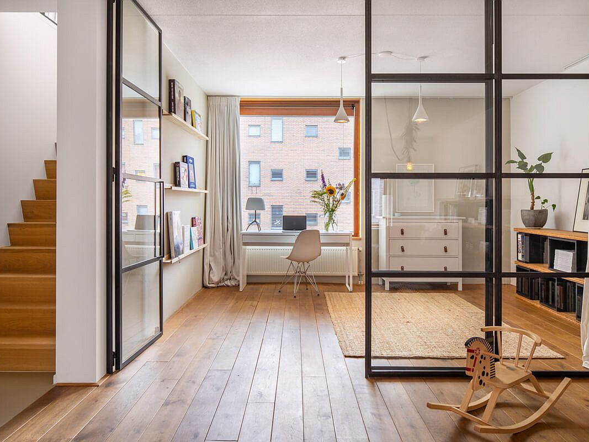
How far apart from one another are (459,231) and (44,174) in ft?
12.5

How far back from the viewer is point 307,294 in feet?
17.7

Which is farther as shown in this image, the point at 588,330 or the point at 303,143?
the point at 303,143

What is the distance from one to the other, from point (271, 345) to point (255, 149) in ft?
11.7

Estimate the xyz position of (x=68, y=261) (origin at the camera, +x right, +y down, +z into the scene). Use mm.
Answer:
(-1372, 247, 2568)

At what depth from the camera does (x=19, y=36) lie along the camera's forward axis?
12.4ft

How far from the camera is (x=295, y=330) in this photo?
3.78m

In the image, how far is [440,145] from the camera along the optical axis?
2.81 metres

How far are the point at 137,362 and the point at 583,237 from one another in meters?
3.09

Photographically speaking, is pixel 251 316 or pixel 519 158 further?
pixel 251 316

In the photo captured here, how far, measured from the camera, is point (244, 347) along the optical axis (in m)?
3.29

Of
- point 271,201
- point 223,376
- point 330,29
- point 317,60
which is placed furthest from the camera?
point 271,201

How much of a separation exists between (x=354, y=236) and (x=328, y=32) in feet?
10.2

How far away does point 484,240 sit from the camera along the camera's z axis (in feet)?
9.23

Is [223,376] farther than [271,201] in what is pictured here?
No

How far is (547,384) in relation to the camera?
8.78ft

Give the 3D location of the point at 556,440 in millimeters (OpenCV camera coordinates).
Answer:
(1190, 999, 1985)

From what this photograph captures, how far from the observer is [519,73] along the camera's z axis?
2.81m

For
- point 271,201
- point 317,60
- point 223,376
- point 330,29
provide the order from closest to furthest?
point 223,376, point 330,29, point 317,60, point 271,201

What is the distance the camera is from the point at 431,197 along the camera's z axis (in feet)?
9.22

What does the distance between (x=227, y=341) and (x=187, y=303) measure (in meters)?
1.56

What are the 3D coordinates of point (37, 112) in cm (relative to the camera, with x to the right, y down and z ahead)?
(-245, -103, 403)

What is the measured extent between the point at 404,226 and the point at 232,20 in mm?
2178
